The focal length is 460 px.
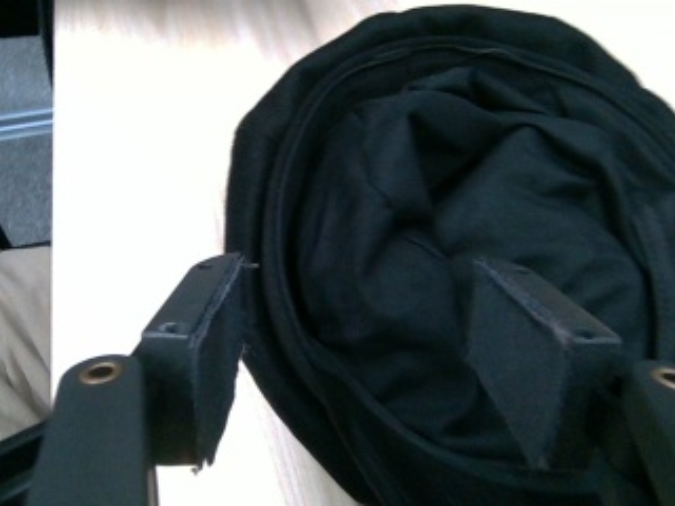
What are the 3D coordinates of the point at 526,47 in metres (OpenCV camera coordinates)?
(0.094, -0.103, 0.233)

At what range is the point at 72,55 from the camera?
0.897 ft

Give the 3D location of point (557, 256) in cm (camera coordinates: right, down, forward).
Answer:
(8.6, 0.1, 18.4)

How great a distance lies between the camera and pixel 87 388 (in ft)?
0.193

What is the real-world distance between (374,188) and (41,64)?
4.368 ft

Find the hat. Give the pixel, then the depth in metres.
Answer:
(456, 159), 0.198 metres

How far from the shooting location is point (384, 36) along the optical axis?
221 mm

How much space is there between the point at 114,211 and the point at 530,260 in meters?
0.191

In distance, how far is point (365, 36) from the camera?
218mm

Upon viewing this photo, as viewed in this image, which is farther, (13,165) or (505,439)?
(13,165)

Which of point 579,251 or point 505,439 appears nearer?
point 505,439

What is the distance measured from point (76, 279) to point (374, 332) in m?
0.139

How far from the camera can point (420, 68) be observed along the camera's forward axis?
0.736 ft

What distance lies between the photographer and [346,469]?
0.527 ft

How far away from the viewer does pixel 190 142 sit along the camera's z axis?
9.70 inches

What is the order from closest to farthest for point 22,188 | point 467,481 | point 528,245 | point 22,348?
point 467,481 → point 528,245 → point 22,348 → point 22,188

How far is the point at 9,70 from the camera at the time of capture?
3.648 ft

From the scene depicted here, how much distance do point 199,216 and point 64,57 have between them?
0.497 feet
